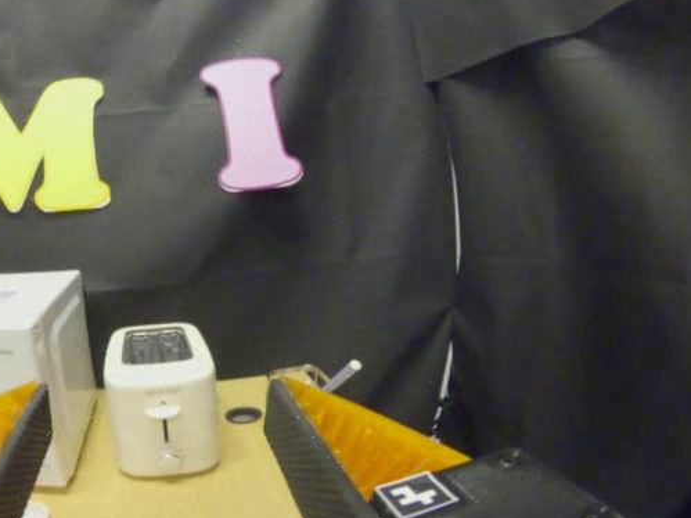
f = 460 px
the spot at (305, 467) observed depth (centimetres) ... 11.2
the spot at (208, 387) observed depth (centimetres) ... 44.0
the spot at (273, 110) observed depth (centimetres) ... 81.9
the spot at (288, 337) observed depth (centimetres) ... 86.4
